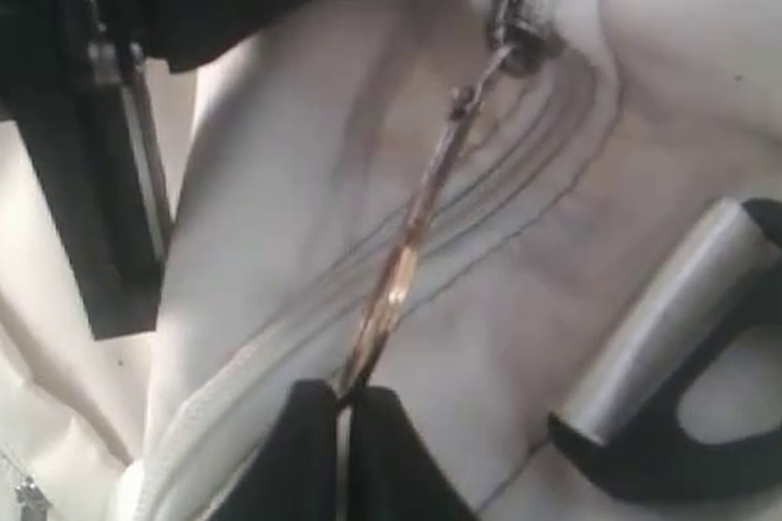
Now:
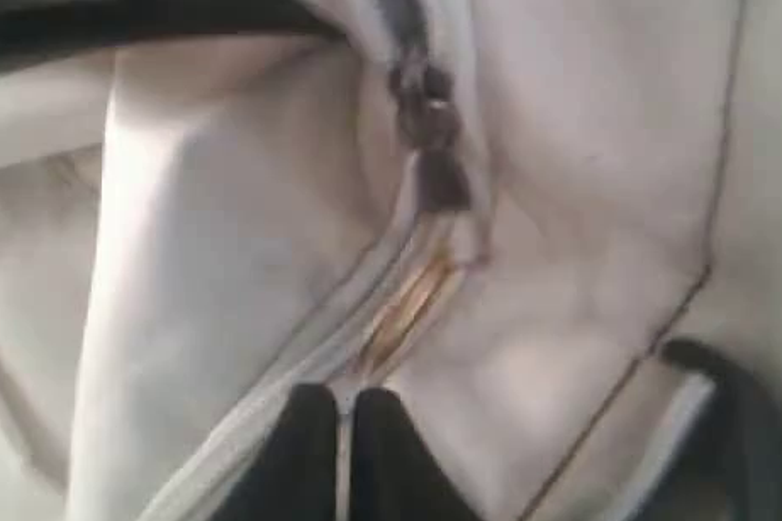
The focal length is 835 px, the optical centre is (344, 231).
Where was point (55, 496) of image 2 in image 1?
[59, 406]
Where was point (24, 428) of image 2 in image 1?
[25, 350]
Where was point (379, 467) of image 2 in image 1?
on the gripper
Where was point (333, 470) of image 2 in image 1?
on the gripper
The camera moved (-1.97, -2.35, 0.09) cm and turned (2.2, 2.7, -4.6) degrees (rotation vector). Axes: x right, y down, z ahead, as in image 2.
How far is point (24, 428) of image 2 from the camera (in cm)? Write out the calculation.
In image 1: (25, 350)
Lens distortion: small
Corrected for the turn = (25, 350) rotated by (-2.2, -2.7, 4.6) degrees = (-33, 357)
Shift in y = 357 - 428 = -71 px
Pixels from centre = 357 - 231 = 126 px
Depth = (focal length * move down - pixels from centre * move ahead) / shift = (835 * (-2.35) - 126 * 0.09) / (-71) = (-1962.25 - 11.34) / (-71) = -1973.59 / (-71) = 27.8 cm
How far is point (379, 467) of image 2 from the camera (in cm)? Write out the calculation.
In image 1: it moves with the camera, so can't triangulate
Estimated depth ≈ 9.3 cm
